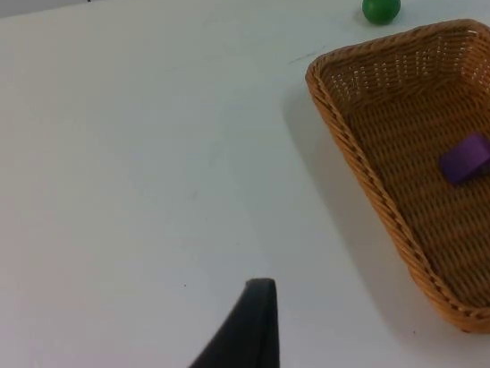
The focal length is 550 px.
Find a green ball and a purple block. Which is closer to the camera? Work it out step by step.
Green ball: pixel (382, 3), depth ≈ 64.3 cm
Purple block: pixel (476, 157), depth ≈ 48.1 cm
Depths: 48.1 < 64.3
Closer: purple block
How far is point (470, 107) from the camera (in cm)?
55.6
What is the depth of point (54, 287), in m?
0.45
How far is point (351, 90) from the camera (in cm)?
55.8
